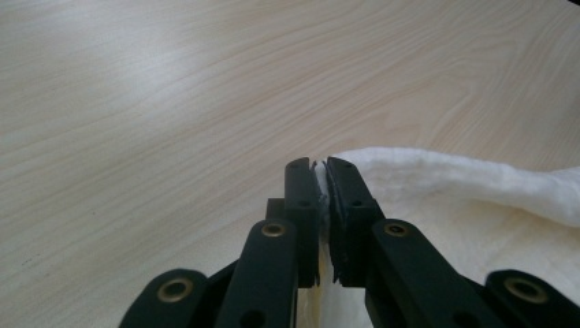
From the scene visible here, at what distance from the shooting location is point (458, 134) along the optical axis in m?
0.210

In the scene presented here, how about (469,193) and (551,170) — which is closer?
(469,193)

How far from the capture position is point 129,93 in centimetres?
18.9

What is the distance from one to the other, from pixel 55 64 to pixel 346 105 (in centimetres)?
19.8

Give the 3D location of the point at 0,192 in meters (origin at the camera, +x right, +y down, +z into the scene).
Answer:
(-0.139, 0.013, 0.142)

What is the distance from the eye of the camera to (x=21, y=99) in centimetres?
17.5

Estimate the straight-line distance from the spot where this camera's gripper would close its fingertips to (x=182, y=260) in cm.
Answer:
7.3

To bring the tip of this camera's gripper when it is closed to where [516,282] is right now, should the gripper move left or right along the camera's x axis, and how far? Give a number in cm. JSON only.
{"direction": "right", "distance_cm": 3.5}

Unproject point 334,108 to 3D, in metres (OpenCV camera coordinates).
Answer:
(0.031, -0.039, 0.209)

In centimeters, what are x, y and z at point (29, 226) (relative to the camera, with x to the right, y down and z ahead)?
(-11.9, 2.8, 13.5)

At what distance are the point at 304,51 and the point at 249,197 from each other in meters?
0.142

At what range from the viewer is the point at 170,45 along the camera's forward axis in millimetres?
223

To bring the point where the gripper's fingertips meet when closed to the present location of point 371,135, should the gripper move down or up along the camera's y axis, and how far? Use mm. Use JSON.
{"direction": "up", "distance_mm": 26}

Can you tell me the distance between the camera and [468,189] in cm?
17.8

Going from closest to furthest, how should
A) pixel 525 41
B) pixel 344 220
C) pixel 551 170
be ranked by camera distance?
pixel 344 220
pixel 551 170
pixel 525 41

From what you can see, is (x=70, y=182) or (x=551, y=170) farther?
(x=551, y=170)

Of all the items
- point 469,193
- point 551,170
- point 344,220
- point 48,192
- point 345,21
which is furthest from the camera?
point 345,21

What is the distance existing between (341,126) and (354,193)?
0.405ft

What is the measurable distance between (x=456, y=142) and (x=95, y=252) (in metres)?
0.222

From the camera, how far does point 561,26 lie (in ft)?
1.125

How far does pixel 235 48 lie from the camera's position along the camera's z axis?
0.761 ft

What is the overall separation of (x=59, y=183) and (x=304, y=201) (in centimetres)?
13.9

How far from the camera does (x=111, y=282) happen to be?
127 millimetres

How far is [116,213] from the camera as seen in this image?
14.4cm

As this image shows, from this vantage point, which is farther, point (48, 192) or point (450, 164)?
point (450, 164)

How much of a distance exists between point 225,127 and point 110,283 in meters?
0.101

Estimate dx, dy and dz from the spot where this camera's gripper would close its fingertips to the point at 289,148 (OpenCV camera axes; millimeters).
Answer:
(-10, -17, 69)
